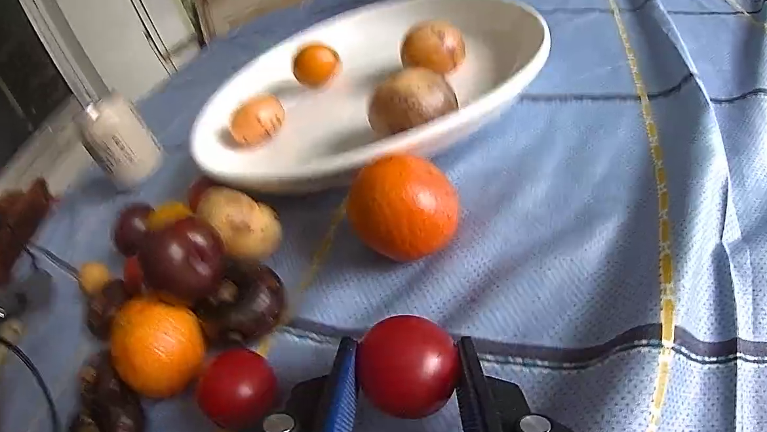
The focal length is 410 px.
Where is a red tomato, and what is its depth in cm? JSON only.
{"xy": [407, 363], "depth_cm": 10.8}
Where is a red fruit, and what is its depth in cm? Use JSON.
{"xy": [236, 393], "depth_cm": 12.7}
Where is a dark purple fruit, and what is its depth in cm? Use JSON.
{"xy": [130, 227], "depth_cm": 22.4}
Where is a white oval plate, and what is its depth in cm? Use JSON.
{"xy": [327, 138], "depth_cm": 24.9}
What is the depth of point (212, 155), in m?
0.238
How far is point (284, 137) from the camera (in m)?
0.267
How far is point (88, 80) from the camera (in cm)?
103.6
